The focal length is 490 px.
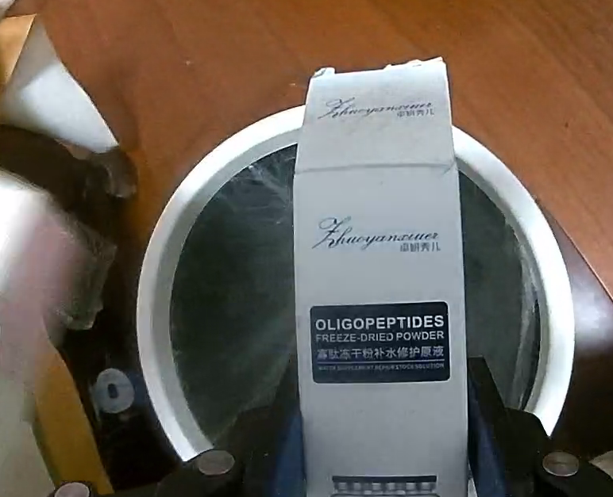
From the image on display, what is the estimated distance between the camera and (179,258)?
30.3 cm

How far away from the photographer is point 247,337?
1.021ft

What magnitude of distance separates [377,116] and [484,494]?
82 millimetres

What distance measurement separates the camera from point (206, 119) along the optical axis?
629 mm

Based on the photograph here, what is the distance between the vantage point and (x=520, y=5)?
48.4 cm

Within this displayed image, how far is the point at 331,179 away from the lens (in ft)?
0.33

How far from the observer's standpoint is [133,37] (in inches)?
28.03

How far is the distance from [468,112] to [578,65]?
0.14 m

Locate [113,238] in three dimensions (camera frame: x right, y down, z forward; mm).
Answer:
(-280, -13, 669)

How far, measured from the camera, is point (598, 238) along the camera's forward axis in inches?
16.99

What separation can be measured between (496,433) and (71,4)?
103.2 cm

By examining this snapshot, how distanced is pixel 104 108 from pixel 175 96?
150 mm

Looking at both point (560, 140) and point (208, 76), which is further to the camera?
point (208, 76)

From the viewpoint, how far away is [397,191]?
0.325 ft

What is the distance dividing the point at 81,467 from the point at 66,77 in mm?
428

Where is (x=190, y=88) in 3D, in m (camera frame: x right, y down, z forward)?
(-0.166, -0.220, 0.647)

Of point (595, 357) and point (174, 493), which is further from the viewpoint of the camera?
point (595, 357)

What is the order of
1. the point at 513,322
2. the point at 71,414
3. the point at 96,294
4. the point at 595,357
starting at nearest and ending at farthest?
the point at 513,322 → the point at 71,414 → the point at 595,357 → the point at 96,294

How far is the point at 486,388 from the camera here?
9.7 cm

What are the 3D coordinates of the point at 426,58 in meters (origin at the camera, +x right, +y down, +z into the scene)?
(0.133, -0.220, 0.522)

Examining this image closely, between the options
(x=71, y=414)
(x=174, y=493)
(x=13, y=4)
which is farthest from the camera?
(x=13, y=4)

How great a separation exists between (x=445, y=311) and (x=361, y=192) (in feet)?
0.10

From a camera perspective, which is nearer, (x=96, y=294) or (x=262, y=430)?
(x=262, y=430)
